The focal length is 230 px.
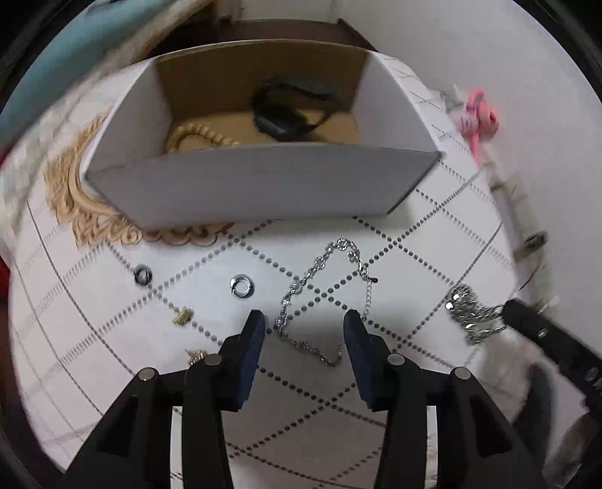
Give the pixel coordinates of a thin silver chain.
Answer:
(295, 287)

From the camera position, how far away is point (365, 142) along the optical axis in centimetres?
17.0

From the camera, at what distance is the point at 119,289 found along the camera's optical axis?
119mm

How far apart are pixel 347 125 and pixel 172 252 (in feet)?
0.57

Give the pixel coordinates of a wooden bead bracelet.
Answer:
(201, 132)

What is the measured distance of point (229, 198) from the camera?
0.372ft

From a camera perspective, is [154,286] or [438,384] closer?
[438,384]

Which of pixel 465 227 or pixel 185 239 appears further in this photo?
pixel 465 227

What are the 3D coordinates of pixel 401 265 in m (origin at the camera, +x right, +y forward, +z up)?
(0.068, 0.149, -0.007)

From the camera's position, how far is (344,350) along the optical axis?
12.9 centimetres

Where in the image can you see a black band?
(290, 113)

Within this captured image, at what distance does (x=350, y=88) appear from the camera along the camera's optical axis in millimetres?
160

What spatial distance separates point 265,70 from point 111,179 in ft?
0.46

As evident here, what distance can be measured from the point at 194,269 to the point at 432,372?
137mm

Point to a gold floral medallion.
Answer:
(75, 211)

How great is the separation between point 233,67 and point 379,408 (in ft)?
0.73

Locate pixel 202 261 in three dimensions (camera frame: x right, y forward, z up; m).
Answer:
(-0.062, 0.133, -0.004)

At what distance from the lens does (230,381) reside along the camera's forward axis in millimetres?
69

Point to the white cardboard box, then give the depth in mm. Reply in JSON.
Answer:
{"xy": [260, 188], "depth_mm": 109}

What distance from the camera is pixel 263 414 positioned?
0.365 ft

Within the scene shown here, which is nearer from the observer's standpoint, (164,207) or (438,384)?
(438,384)

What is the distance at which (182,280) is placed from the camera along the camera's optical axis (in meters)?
0.13
